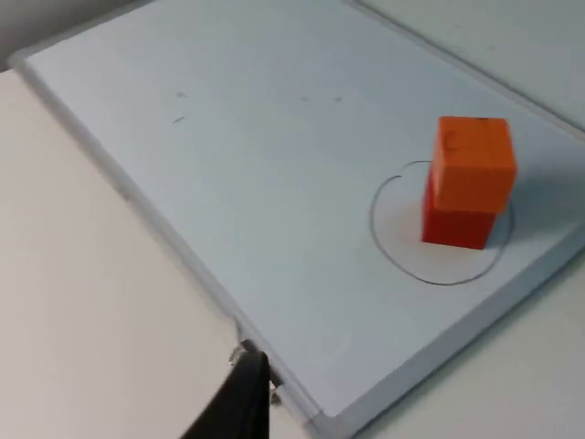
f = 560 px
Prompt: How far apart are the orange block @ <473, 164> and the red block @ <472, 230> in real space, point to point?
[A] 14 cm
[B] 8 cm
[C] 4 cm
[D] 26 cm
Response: B

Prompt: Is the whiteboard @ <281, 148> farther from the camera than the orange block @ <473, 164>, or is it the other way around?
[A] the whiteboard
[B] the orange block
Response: A

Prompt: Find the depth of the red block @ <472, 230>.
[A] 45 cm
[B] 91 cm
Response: A

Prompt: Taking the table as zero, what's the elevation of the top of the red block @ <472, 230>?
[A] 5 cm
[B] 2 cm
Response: A

